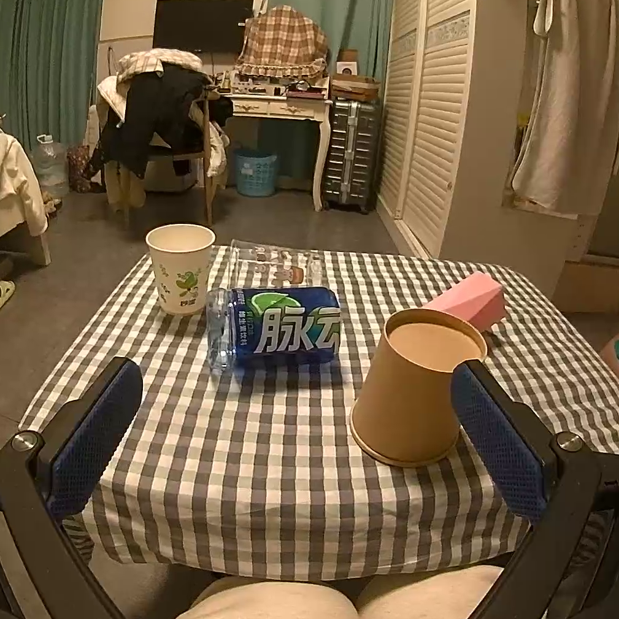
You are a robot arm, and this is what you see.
<question>From the camera's view, compared with the brown paper cup at pixel (403, 419), is the white paper cup at pixel (178, 281) right or left?</question>
<answer>left</answer>
<question>How should the pink box at pixel (475, 300) be displaced, using the camera's left/right, up/down and forward/back directions, so that it sits where the brown paper cup at pixel (403, 419) is? I need it in cm. Use signs: + is right and down and forward.</question>
<answer>-11.0, 6.0, -12.7</answer>
<question>Does the white paper cup at pixel (178, 281) lie farther from the camera than the brown paper cup at pixel (403, 419), or closer to it?</question>
<answer>farther</answer>
<question>in the picture, is the white paper cup at pixel (178, 281) down or up relative to the brown paper cup at pixel (403, 419)?</question>
<answer>up</answer>
<question>The white paper cup at pixel (178, 281) narrower than 4.2 centimeters?</question>
<answer>No</answer>
